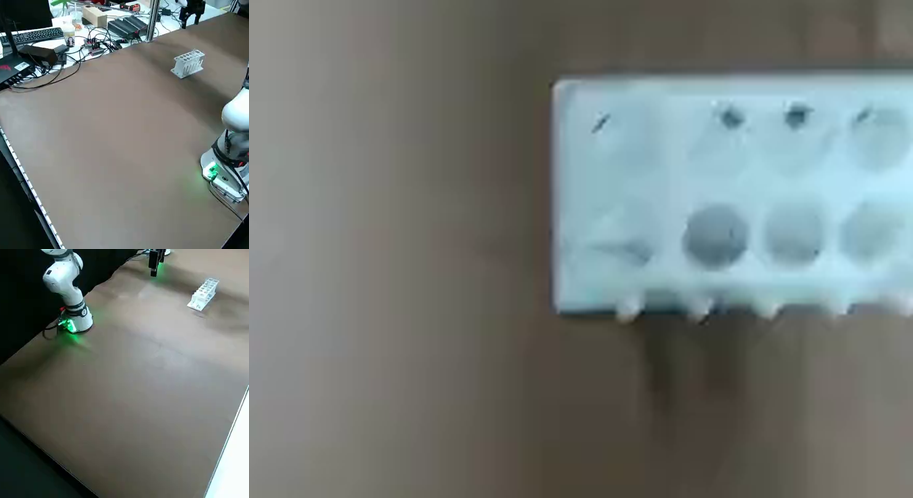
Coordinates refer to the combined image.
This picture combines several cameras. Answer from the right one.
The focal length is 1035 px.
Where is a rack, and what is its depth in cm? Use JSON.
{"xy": [880, 198], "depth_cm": 36.6}
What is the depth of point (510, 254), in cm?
46.2
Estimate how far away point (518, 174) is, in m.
0.453
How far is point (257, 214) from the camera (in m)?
0.452
